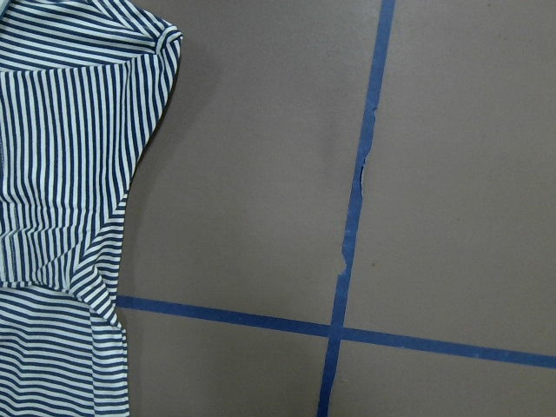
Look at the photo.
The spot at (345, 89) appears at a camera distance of 12.2 inches.
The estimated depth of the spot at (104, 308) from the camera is 11.9 inches.
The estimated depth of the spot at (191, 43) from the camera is 12.3 inches.
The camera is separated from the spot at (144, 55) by 11.9 inches.
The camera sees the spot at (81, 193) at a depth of 12.2 inches.
